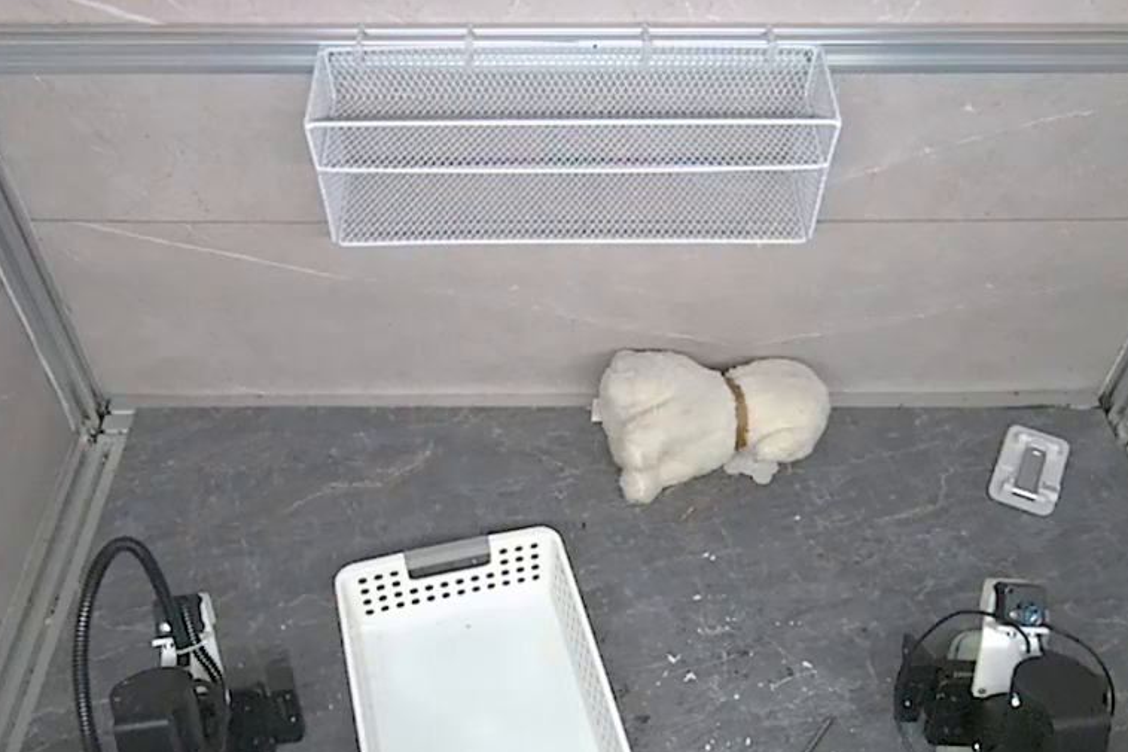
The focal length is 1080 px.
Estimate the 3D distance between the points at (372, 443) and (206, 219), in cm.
28.8
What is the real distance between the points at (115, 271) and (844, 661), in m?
0.84
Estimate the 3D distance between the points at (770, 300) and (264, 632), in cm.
62.9
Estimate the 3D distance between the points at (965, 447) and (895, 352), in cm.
13.1
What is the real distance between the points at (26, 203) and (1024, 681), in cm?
100.6
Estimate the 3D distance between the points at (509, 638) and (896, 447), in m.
0.49
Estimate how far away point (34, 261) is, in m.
1.10
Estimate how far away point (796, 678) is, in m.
1.01
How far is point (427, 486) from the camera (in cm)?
116.5
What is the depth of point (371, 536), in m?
1.11
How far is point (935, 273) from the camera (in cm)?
112.4
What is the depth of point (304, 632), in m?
1.04
